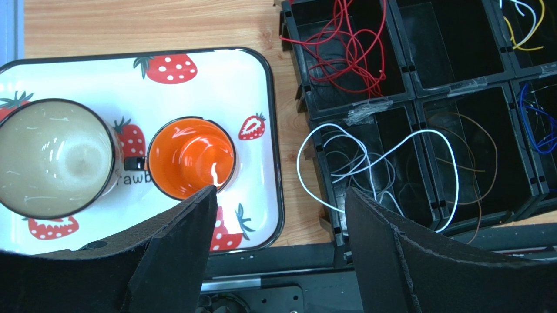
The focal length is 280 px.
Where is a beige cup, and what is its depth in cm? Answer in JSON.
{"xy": [55, 156], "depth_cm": 33.8}
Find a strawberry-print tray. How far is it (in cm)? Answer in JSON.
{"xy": [216, 98], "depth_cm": 37.8}
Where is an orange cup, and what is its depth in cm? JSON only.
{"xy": [189, 156], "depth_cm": 35.9}
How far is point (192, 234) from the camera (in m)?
0.107
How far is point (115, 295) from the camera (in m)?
0.059
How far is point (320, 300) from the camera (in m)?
0.370
